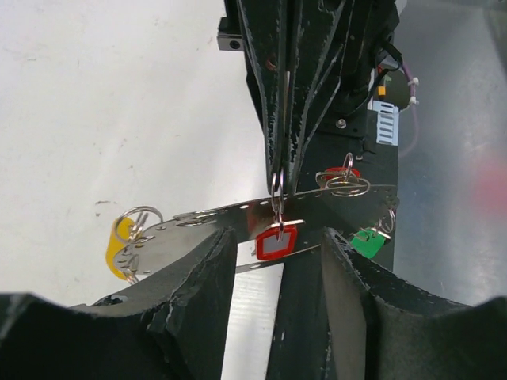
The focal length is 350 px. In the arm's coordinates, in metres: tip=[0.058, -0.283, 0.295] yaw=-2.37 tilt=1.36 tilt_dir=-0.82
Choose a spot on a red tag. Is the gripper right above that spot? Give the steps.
Red tag: at (272, 248)
Spot straight below the gripper: (273, 254)
Gap right in the picture ≈ -0.001 m
Gap up in the picture ≈ 0.004 m
Picture right, in the arm's axes = (cos(yaw), sin(yaw)) = (cos(-2.37), sin(-2.37)) = (-0.717, -0.697)
Picture up, in the arm's axes = (-sin(yaw), cos(yaw)) = (0.697, -0.717)
Move = gap right * picture right + gap up * picture up = -0.001 * (-0.717, -0.697) + 0.004 * (0.697, -0.717) = (0.004, -0.002) m
Goal = tip + move = (0.058, -0.283) + (0.004, -0.002) = (0.062, -0.285) m
Distance to move = sqrt(0.004^2 + (-0.002)^2) = 0.004 m
Lined up (within 0.02 m)? 0.004 < 0.02, so yes
